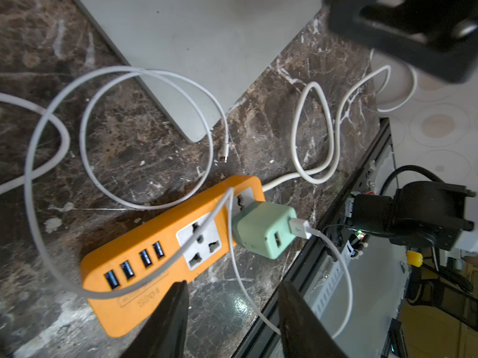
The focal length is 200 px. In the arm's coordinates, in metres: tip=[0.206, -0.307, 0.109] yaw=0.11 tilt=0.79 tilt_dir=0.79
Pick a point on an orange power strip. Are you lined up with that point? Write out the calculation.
Orange power strip: at (146, 245)
Going straight down, the gripper lands at: (174, 250)
Gap right in the image ≈ -0.019 m
Gap up in the image ≈ 0.008 m
Image right, in the arm's axes = (cos(yaw), sin(yaw)) = (cos(0.11), sin(0.11)) = (0.994, 0.110)
Image up, in the arm's axes = (-sin(yaw), cos(yaw)) = (-0.110, 0.994)
Move = gap right × image right + gap up × image up = -0.019 × (0.994, 0.110) + 0.008 × (-0.110, 0.994) = (-0.020, 0.006) m
Target = tip + move = (0.206, -0.307) + (-0.020, 0.006) = (0.186, -0.301) m
Length of the move = √((-0.020)² + 0.006²) = 0.021 m
Lined up (within 0.02 m)? 0.021 ≥ 0.02, so no
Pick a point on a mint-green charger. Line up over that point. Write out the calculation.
Mint-green charger: at (263, 229)
Going straight down, the gripper lands at: (174, 250)
Gap right in the image ≈ 0.054 m
Gap up in the image ≈ 0.014 m
Image right, in the arm's axes = (cos(yaw), sin(yaw)) = (cos(0.11), sin(0.11)) = (0.994, 0.110)
Image up, in the arm's axes = (-sin(yaw), cos(yaw)) = (-0.110, 0.994)
Move = gap right × image right + gap up × image up = 0.054 × (0.994, 0.110) + 0.014 × (-0.110, 0.994) = (0.052, 0.020) m
Target = tip + move = (0.206, -0.307) + (0.052, 0.020) = (0.258, -0.287) m
Length of the move = √(0.052² + 0.020²) = 0.056 m
Lined up before moving (within 0.02 m)? 0.056 ≥ 0.02, so no
